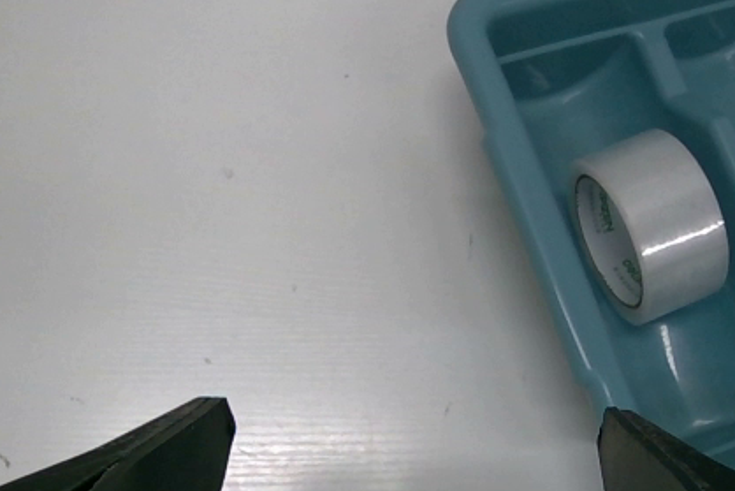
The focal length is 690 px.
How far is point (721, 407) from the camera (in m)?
0.416
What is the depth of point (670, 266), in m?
0.349
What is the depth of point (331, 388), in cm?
39.9
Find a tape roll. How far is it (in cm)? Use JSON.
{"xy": [649, 227], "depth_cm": 34.4}
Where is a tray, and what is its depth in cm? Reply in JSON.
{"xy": [526, 159], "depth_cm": 35.1}
